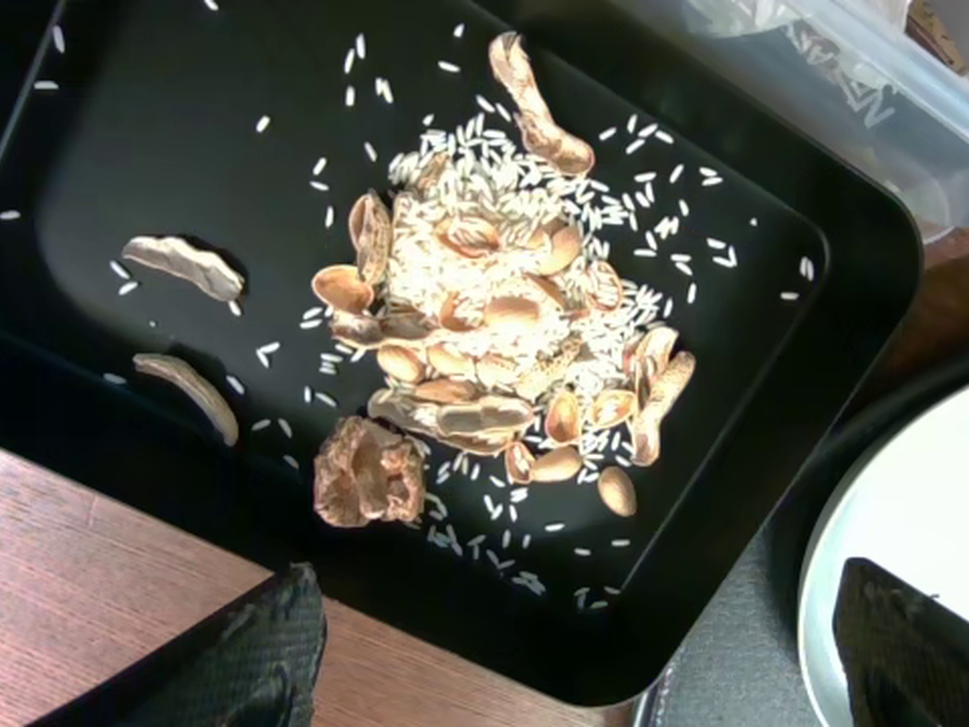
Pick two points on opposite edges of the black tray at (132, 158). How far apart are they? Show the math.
Real size ~ 26.2 cm
Edge pixels: (22, 96), (806, 455)
Size in the image = sqrt((806 - 22)**2 + (455 - 96)**2) = 862 px
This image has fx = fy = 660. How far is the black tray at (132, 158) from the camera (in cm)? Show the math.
Distance = focal length * real size / size in the image = 660 * 26.2 / 862 = 20.1 cm
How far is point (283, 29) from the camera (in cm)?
19.7
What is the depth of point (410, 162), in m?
0.207
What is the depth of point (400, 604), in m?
0.211
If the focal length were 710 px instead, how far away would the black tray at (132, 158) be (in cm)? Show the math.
Distance = focal length * real size / size in the image = 710 * 26.2 / 862 = 21.6 cm
